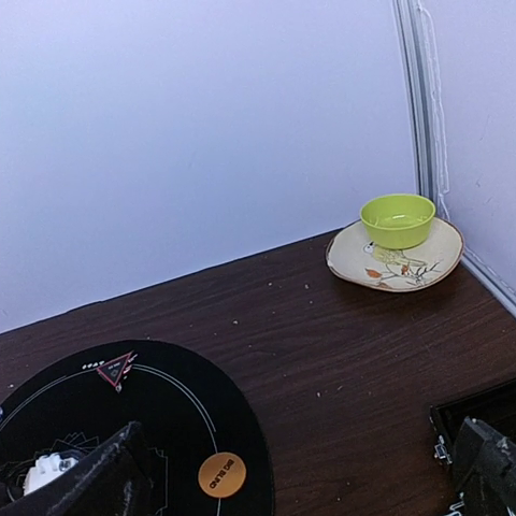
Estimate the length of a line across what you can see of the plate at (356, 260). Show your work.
Actual size ~ 19.0 cm
Edge pixels: (327, 260), (461, 252)
Apparent size = sqrt((461 - 327)**2 + (260 - 252)**2) = 134 px
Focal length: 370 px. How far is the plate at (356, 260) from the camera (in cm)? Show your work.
Depth = focal length * actual size / apparent size = 370 * 19.0 / 134 = 52.5 cm
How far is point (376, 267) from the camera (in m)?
0.509
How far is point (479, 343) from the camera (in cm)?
36.5
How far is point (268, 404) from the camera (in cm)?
36.5
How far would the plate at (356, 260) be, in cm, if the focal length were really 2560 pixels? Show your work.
Depth = focal length * actual size / apparent size = 2560 * 19.0 / 134 = 363.0 cm
